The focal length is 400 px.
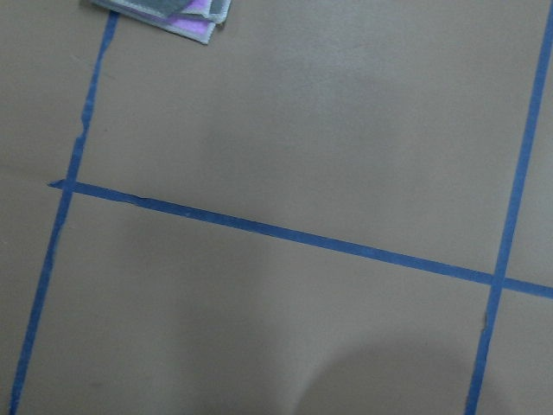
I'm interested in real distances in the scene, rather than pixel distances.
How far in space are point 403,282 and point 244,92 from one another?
0.227m

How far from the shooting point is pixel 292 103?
371mm

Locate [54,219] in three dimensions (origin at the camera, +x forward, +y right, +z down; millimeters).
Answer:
(368, -205, 12)

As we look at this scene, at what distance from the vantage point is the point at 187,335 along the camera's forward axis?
36.3 cm

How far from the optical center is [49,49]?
37.5 centimetres

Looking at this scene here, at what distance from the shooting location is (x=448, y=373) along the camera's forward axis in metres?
0.358

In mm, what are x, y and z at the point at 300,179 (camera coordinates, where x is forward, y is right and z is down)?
(368, 21, -25)

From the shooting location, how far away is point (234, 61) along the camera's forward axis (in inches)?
14.69

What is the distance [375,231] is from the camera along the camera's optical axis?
1.196 ft

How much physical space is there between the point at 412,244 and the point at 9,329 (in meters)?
0.376

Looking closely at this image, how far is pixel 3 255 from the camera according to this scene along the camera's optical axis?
367 millimetres

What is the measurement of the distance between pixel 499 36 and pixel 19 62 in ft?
1.480

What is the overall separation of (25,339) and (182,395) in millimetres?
153

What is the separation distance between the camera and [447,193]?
36.5cm

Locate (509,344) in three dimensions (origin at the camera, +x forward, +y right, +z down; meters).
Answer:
(0.359, 0.209, 0.125)

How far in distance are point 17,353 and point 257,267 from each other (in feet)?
0.762

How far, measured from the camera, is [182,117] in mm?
371

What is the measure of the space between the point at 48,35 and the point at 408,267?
0.399 metres
